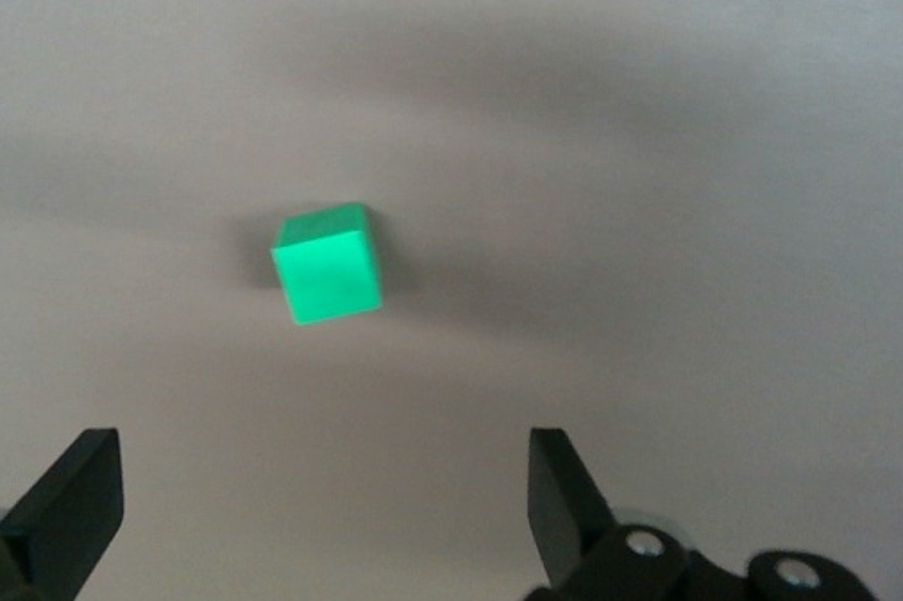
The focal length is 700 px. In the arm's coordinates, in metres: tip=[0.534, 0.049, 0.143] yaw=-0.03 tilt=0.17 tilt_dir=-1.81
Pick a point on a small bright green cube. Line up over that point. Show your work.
Small bright green cube: at (322, 253)
Spot straight below the gripper: (352, 309)
Gap right in the picture ≈ -0.010 m
Gap up in the picture ≈ 0.024 m
Picture right, in the arm's axes = (cos(yaw), sin(yaw)) = (cos(-0.03), sin(-0.03)) = (1.000, -0.030)
Picture up, in the arm's axes = (-sin(yaw), cos(yaw)) = (0.030, 1.000)
Move = gap right · picture right + gap up · picture up = -0.010 · (1.000, -0.030) + 0.024 · (0.030, 1.000) = (-0.009, 0.024) m
New position = tip + move = (0.534, 0.049) + (-0.009, 0.024) = (0.525, 0.073) m
Length of the move = √((-0.009)² + 0.024²) = 0.026 m
Lined up to begin with (within 0.02 m)? 0.026 ≥ 0.02, so no
